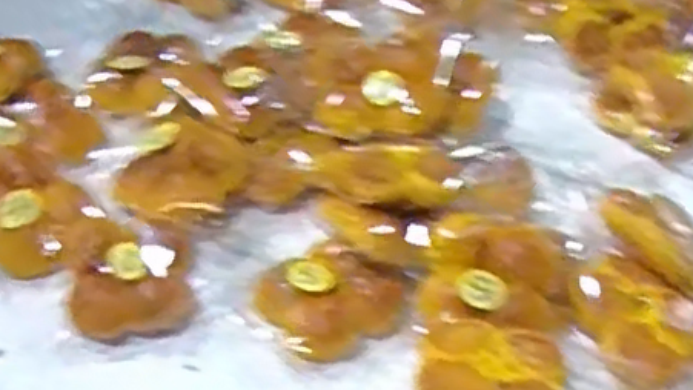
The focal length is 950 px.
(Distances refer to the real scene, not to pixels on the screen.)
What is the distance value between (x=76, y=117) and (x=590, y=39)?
21.50 inches

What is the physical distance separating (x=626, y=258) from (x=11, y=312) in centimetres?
52.2

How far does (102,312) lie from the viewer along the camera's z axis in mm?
791

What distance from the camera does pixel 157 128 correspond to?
901mm

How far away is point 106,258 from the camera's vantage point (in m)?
0.806

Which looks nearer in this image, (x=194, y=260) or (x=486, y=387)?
(x=486, y=387)

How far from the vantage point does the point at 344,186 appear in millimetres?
853

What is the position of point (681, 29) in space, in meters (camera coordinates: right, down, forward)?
(0.361, -0.178, 1.028)

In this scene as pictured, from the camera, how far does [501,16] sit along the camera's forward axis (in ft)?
3.477

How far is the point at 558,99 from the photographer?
1016mm

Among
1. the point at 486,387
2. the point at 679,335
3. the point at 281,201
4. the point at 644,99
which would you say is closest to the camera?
the point at 486,387

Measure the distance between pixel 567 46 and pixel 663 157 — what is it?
162 mm

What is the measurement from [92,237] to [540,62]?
1.673 ft

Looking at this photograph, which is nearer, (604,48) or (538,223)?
(538,223)

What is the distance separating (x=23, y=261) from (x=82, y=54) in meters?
0.294

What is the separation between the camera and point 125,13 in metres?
1.039

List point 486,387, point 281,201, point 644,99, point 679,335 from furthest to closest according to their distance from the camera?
1. point 644,99
2. point 281,201
3. point 679,335
4. point 486,387

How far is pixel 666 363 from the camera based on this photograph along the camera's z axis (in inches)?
30.12

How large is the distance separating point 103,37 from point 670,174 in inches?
24.18

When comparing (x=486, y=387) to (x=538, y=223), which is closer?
(x=486, y=387)

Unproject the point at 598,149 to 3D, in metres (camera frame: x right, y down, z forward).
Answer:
(0.261, -0.047, 0.983)

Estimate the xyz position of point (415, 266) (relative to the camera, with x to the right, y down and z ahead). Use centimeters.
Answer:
(5.9, 6.1, 81.7)

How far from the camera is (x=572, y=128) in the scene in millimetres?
996
